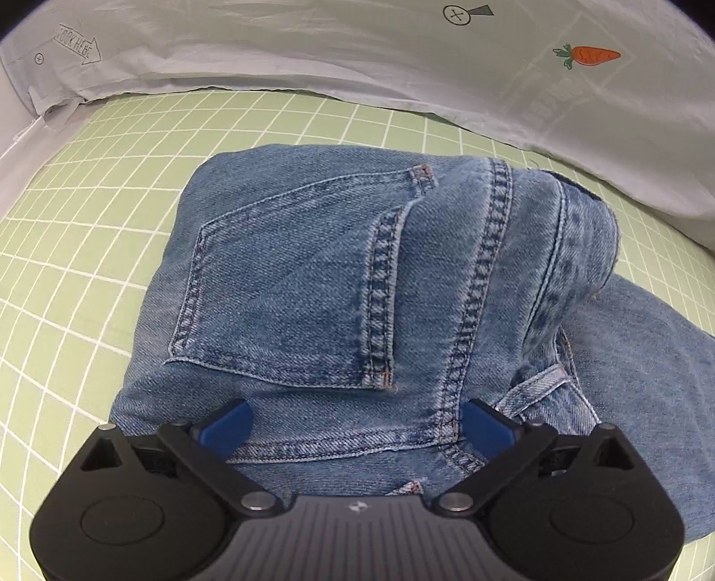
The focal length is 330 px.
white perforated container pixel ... no white perforated container visible
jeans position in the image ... (357, 277)
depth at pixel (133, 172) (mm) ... 237
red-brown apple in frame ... no
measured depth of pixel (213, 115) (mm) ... 285
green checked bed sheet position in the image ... (90, 231)
